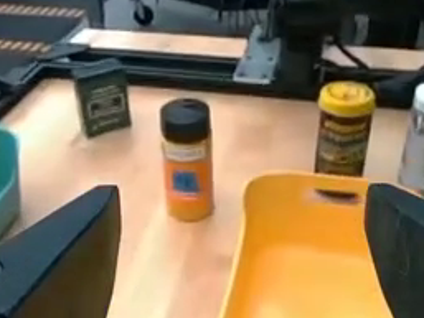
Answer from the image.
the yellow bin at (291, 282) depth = 45.3 cm
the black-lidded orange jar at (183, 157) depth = 48.2 cm
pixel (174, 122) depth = 46.6 cm
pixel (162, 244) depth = 49.4 cm
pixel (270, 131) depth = 64.5 cm
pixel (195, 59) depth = 76.6 cm
